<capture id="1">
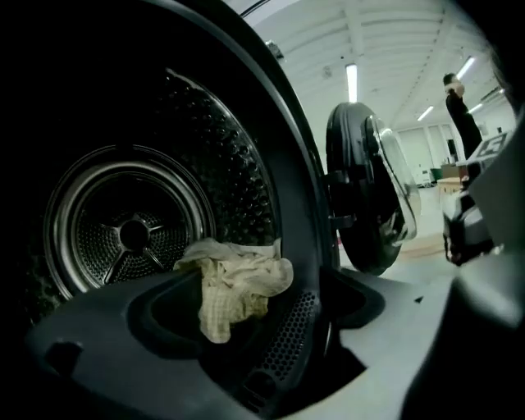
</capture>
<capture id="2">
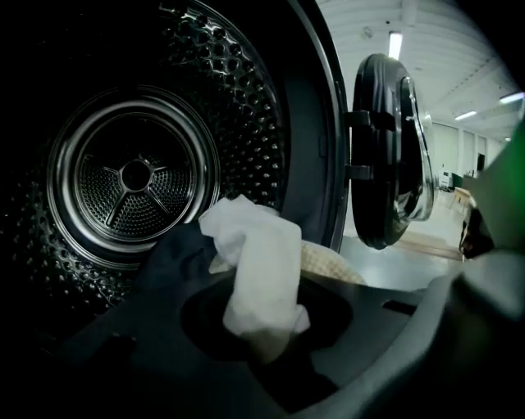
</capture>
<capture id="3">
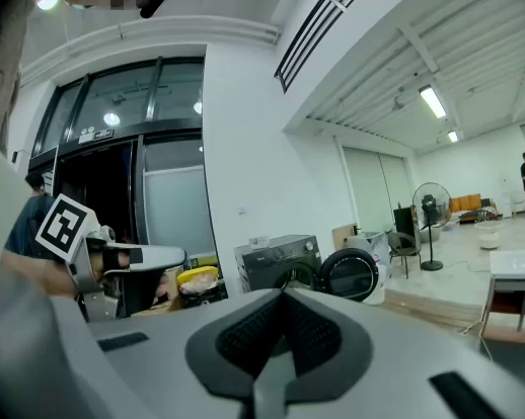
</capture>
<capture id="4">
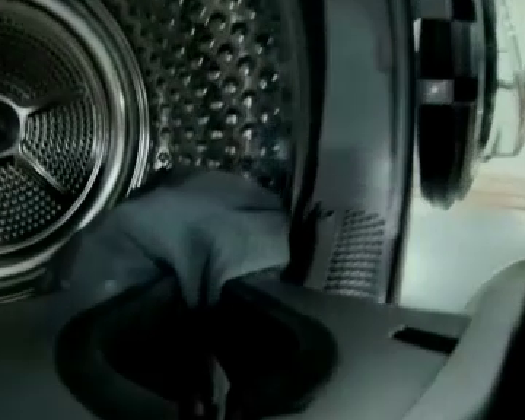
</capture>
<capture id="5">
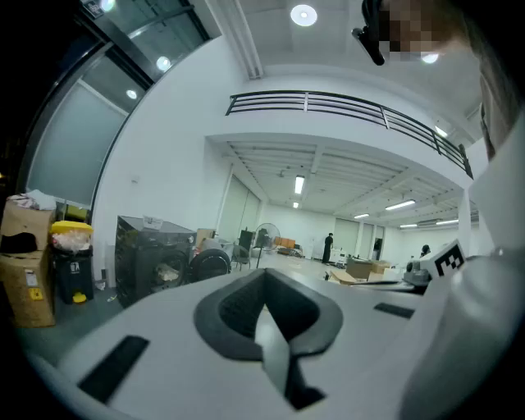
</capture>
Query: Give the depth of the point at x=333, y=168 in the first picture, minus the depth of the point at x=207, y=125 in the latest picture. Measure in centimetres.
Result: -171.9 centimetres
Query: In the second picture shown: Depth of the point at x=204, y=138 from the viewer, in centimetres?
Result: 39.5 centimetres
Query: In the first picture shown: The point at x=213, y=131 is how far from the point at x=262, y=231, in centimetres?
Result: 30.4 centimetres
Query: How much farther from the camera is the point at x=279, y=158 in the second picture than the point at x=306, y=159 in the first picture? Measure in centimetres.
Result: 15.4 centimetres
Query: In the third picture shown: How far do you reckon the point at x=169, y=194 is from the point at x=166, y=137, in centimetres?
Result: 88.9 centimetres
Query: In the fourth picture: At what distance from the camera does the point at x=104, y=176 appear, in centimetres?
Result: 34.8 centimetres
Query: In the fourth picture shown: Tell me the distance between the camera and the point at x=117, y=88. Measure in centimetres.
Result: 30.5 centimetres
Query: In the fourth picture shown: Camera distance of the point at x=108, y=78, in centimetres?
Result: 28.6 centimetres
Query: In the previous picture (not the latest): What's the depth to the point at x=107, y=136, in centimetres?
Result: 33.1 centimetres
